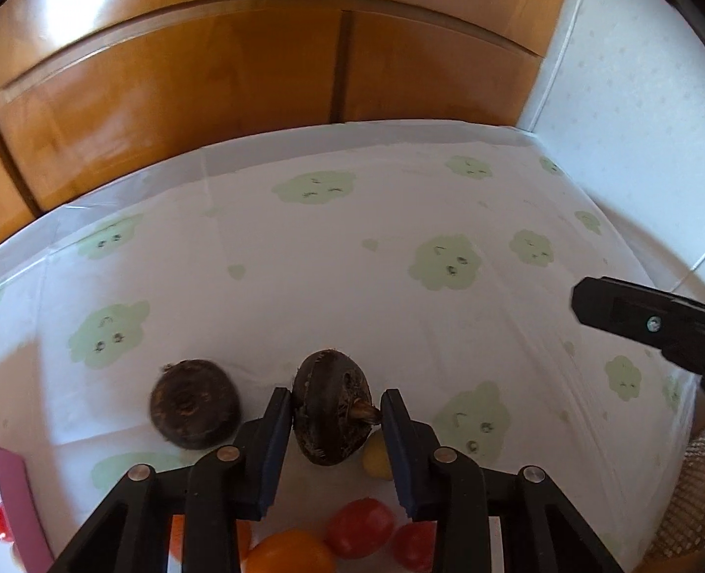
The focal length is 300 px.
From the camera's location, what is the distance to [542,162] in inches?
15.15

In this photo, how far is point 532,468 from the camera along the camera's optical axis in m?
0.062

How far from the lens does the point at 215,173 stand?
23.5 cm

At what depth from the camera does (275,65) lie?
9.66 inches

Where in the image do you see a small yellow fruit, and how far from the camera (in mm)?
(377, 461), 112 mm

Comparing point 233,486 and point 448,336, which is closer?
point 233,486

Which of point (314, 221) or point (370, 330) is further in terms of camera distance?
point (314, 221)

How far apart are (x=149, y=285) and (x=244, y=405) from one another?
10.4 cm

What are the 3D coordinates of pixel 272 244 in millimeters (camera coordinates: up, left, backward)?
(28, 53, -197)

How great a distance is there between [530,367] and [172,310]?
0.232 meters

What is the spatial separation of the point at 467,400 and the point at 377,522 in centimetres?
8.6

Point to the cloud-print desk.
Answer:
[338, 249]

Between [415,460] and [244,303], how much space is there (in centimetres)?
13.1

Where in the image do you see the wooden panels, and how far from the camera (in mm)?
[190,87], 220 mm

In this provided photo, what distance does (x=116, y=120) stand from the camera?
197 millimetres

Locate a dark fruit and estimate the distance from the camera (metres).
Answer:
(333,407), 0.106 metres

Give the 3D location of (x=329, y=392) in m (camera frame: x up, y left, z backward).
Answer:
(-0.039, 0.008, -0.108)

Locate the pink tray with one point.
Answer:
(18,505)

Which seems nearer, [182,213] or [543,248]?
[182,213]

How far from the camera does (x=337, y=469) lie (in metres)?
0.125

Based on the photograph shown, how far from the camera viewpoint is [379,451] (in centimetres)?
11.4

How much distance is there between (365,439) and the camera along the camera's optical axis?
11.6 cm
